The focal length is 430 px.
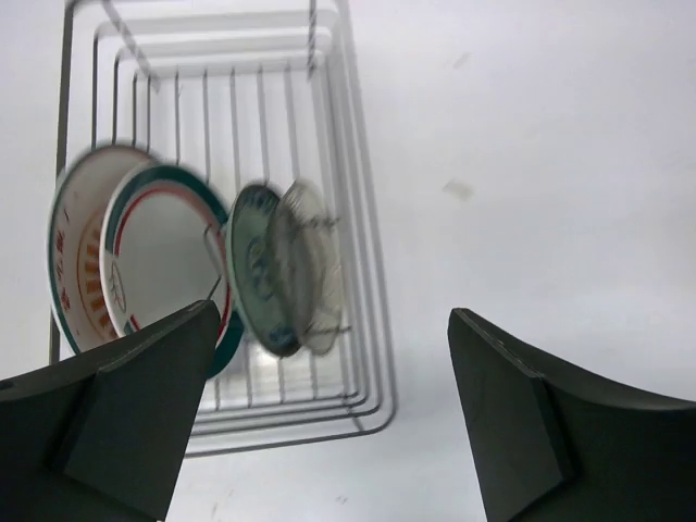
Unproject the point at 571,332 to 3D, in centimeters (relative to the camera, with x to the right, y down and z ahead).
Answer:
(23.3, 7.0, 44.3)

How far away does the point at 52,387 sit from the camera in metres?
0.074

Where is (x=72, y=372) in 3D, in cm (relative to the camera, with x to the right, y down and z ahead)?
(-5.5, 2.2, 8.5)

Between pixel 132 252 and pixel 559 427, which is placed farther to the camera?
pixel 132 252

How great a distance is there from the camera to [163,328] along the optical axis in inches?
4.46

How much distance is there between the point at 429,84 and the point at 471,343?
17.82 inches

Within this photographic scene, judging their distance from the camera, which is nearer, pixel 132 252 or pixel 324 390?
pixel 132 252

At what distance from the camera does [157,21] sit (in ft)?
1.642

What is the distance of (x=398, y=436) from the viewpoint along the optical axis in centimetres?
41.2

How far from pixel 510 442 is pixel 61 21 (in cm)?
63.6

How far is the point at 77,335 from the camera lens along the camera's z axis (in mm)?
251

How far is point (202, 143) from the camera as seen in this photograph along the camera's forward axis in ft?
1.534

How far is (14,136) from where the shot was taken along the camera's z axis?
1.505 feet

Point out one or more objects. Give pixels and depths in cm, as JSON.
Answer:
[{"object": "orange-patterned white plate", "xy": [71, 261], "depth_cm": 26.5}, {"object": "dish rack", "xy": [364, 327], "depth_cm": 43.4}, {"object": "teal-blue plate", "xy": [253, 277], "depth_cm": 34.1}, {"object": "translucent plate", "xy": [313, 266], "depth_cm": 44.2}, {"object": "dark-rimmed white plate", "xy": [164, 266], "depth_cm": 33.3}]

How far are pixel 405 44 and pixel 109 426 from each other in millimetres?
536

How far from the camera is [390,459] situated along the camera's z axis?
407 mm

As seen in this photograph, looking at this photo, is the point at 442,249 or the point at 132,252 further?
the point at 442,249

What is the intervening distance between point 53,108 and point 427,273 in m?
0.449
